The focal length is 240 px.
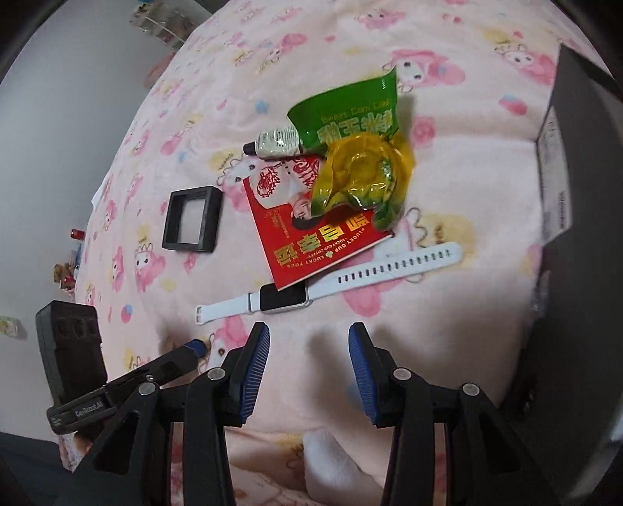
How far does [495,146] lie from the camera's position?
4.87 inches

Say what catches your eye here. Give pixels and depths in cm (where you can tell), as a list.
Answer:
- white-strapped watch (327, 286): 16.9 cm
- pink cartoon-print bedspread (218, 70): 34.3 cm
- red packet (311, 230): 18.2 cm
- small tube (276, 141): 21.7 cm
- dark grey box (580, 233)

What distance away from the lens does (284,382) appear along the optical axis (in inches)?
6.44

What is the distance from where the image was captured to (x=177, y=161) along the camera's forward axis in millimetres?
296

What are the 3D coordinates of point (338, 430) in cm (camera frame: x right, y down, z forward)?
(2.1, 11.3, 13.6)

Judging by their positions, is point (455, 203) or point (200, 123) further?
point (200, 123)

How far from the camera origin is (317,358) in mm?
159

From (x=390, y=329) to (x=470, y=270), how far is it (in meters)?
0.064

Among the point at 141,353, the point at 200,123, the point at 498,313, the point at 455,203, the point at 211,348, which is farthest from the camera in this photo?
the point at 200,123

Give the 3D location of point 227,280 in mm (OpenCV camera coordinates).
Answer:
(-76, 13, 216)

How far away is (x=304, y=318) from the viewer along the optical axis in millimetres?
173

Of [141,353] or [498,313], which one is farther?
[141,353]

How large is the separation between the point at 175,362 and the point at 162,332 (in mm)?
147

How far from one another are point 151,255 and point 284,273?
0.228 m

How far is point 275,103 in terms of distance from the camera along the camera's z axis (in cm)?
22.7

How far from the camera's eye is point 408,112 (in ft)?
0.527

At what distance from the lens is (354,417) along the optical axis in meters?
0.134

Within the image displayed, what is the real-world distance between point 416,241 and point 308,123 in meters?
0.138
